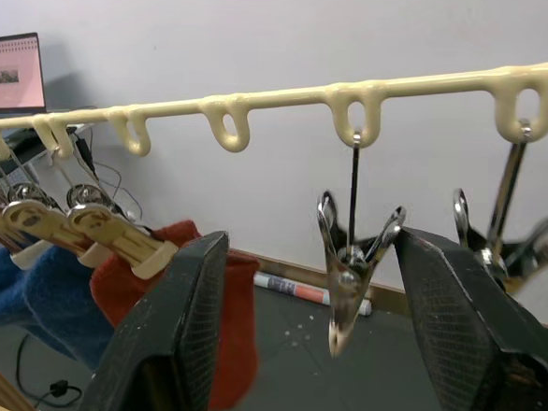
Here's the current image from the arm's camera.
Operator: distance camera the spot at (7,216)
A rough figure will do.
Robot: 16 cm
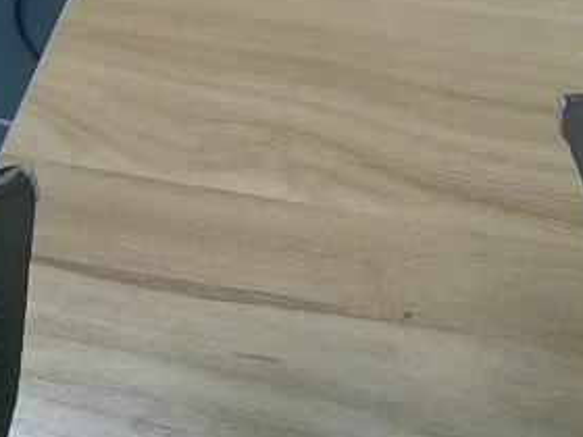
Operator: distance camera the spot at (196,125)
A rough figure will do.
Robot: 21 cm
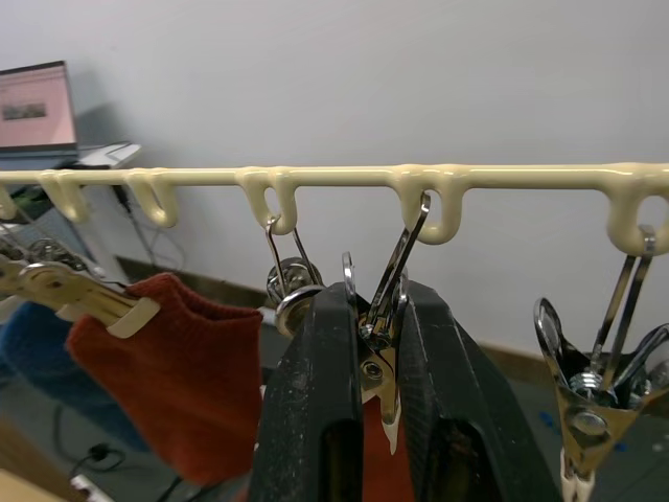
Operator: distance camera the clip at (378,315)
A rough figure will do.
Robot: 9 cm
